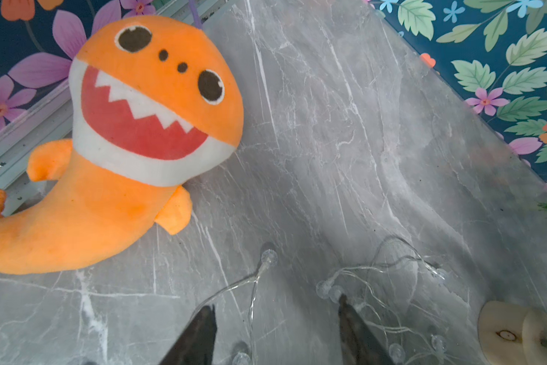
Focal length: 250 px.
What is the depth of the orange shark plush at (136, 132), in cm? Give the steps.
True size ≈ 19.3 cm
Edge pixels: (39, 272), (204, 35)
Size in pixels = √((204 − 39)² + (272 − 35)²) = 289 px
Distance = focal length × true size / size in pixels = 250 × 19.3 / 289 = 16.7 cm
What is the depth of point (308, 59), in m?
0.343
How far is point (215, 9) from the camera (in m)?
0.311
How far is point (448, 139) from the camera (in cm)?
41.5
